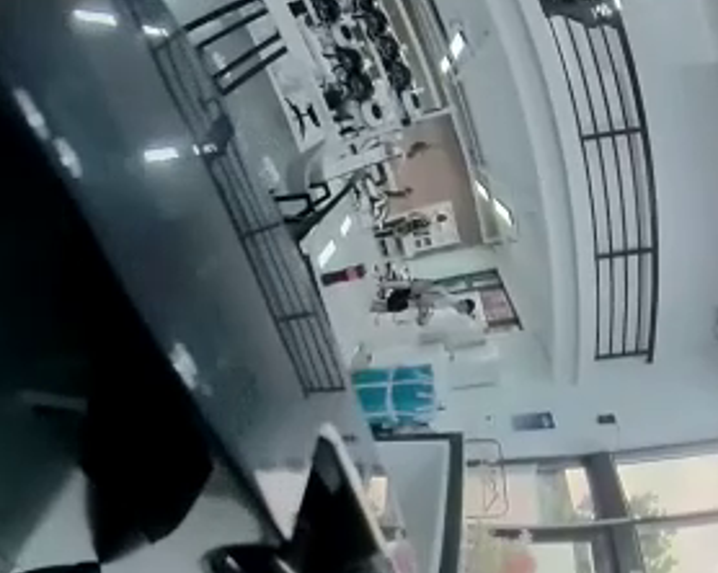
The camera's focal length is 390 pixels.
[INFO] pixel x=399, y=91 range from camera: 435 centimetres
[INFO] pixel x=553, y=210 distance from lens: 436 centimetres
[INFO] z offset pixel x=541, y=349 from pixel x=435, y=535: 537 centimetres
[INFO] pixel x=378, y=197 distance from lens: 846 centimetres
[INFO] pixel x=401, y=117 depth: 440 centimetres
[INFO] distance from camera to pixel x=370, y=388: 444 centimetres
